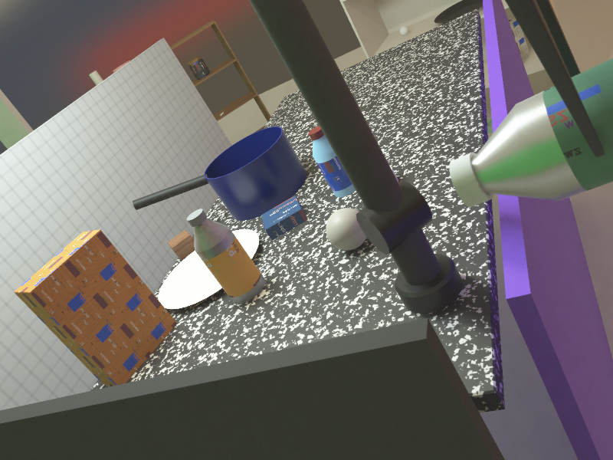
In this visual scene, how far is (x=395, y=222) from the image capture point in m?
0.627

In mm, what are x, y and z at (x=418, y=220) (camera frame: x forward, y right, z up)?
(638, 128, 11)

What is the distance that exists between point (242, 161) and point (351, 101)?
2.531 feet

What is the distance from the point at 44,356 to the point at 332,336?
778 millimetres

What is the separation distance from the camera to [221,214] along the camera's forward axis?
132.4 cm

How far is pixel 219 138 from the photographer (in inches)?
81.25

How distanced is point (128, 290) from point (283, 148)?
44.5cm

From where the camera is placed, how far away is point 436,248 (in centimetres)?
78.6

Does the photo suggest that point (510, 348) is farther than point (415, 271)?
Yes

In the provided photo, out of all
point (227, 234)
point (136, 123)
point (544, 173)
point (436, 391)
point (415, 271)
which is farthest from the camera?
point (136, 123)

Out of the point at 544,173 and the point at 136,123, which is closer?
the point at 544,173

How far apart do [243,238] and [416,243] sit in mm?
527

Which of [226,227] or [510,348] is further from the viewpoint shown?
[510,348]

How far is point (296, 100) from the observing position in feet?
5.993

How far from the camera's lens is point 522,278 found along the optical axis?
1.561ft

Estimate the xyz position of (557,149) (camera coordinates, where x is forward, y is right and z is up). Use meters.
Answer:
(0.280, 0.125, 0.040)

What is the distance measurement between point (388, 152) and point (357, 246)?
12.75 inches

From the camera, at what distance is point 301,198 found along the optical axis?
116.0 centimetres

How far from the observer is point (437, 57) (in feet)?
4.788

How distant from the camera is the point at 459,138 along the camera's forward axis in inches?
40.35

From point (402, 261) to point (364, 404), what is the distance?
26.0 centimetres

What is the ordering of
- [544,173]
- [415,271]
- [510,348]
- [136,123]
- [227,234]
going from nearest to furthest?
[544,173]
[415,271]
[227,234]
[510,348]
[136,123]

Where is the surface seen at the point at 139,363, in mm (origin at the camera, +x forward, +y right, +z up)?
(929, -278, -220)
